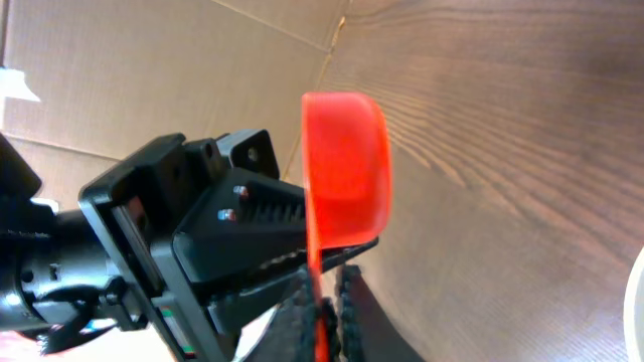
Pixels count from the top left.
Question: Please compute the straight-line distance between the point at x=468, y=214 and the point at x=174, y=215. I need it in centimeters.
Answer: 32.3 centimeters

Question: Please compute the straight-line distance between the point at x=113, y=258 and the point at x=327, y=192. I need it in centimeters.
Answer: 8.6 centimeters

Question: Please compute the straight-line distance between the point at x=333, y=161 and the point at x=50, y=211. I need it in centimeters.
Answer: 14.6 centimeters

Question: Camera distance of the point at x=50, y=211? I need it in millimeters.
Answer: 154 millimeters

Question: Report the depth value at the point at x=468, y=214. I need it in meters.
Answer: 0.363 meters

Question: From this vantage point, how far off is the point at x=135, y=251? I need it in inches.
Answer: 4.7 inches

